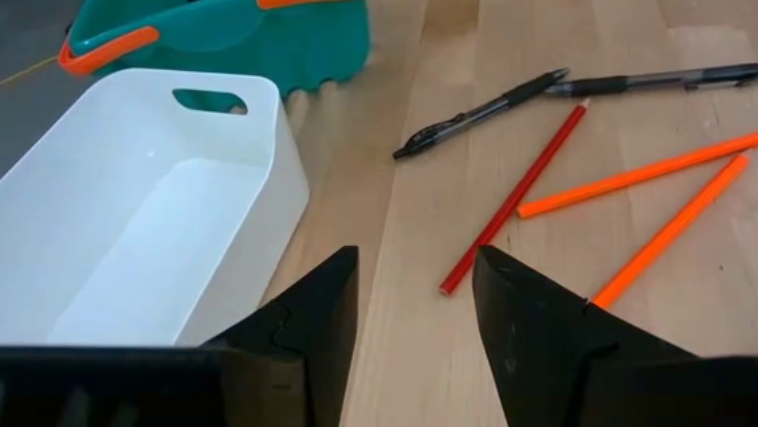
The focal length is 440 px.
If someone looked at this image through the back of the sheet, on which side of the red pencil near 502,219 would they see the orange pencil near 651,251, right or left?
Answer: left
Which side of centre would the red pencil near 502,219 appear on in a copy of this photo wrongly mirrored left-to-right twice, left or right?
Answer: right
